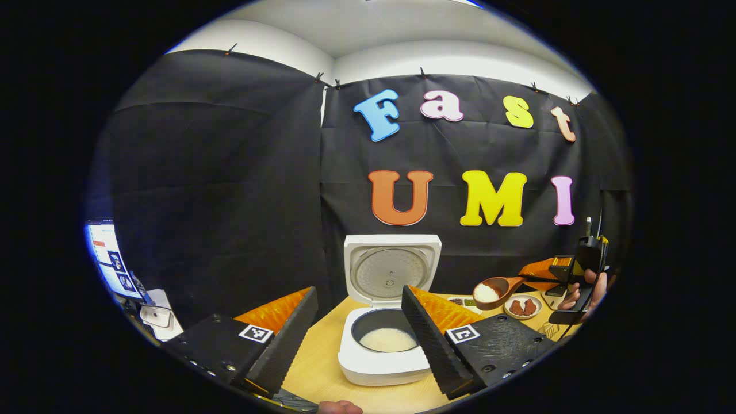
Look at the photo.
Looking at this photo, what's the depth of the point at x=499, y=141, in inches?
24.8

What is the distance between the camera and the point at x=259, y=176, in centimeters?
65.1

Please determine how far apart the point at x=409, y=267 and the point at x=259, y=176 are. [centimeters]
66.9

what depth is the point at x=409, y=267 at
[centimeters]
41.1

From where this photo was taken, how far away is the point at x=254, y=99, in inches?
21.6

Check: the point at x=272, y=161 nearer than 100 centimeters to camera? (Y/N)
Y.

